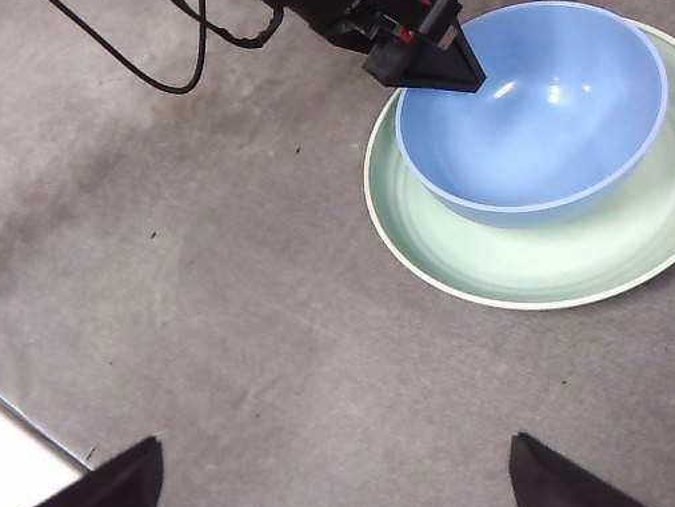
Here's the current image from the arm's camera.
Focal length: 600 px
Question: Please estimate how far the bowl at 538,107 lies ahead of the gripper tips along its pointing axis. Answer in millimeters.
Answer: Estimated 298mm.

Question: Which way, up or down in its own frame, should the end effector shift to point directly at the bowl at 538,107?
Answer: Go up.

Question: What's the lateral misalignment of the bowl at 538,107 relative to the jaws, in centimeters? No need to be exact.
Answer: Approximately 13cm to the right.

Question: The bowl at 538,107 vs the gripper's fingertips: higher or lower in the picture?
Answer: The bowl at 538,107 is higher in the picture.

